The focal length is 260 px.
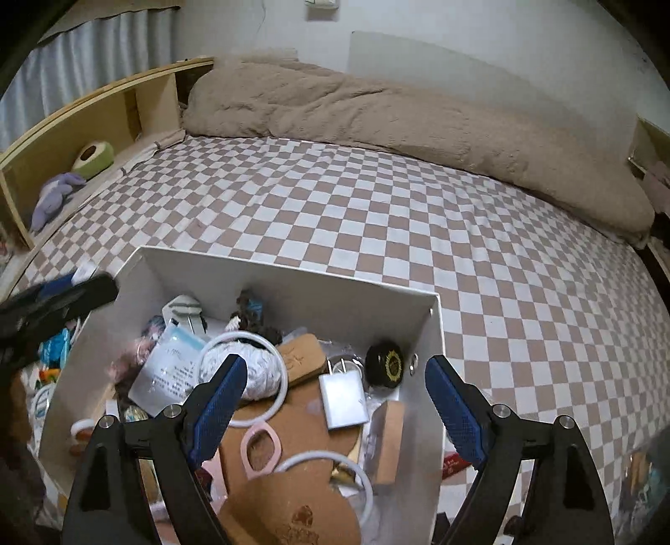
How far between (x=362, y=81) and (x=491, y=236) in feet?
2.170

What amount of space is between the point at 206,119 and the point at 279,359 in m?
0.880

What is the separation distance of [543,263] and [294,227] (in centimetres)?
51.1

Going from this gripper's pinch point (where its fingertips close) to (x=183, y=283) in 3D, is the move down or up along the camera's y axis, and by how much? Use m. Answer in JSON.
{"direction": "up", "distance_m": 0.042}

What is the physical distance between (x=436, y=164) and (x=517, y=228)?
0.315m

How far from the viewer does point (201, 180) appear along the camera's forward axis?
519 mm

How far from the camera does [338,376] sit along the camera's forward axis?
20.8cm

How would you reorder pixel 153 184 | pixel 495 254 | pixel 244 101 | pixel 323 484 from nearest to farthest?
pixel 323 484 < pixel 495 254 < pixel 153 184 < pixel 244 101

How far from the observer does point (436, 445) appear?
13.0 centimetres

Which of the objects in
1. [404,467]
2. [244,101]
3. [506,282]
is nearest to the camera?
[404,467]

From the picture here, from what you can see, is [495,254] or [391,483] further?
[495,254]

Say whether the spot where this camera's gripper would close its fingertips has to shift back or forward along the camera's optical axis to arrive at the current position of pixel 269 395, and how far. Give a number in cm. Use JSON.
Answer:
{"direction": "forward", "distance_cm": 5.6}

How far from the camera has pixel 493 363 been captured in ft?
0.929

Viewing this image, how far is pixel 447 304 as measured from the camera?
1.121 feet

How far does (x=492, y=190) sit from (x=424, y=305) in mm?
604

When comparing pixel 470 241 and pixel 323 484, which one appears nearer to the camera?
pixel 323 484

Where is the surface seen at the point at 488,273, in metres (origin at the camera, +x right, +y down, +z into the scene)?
(0.256, -0.025, 0.387)

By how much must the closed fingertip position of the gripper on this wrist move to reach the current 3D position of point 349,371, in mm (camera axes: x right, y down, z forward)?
(10, 38, 94)

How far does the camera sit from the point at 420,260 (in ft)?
1.290

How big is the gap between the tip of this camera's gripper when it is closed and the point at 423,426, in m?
0.094

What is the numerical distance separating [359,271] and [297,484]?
0.939ft

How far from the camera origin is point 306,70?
0.661 meters

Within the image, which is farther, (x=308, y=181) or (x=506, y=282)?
(x=308, y=181)

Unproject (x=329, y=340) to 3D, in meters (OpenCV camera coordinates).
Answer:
(-0.008, 0.055, 0.270)

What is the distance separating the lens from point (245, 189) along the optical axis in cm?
49.6

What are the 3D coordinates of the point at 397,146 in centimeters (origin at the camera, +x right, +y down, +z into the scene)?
(17.5, -41.5, 66.3)

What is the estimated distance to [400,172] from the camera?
0.589 meters
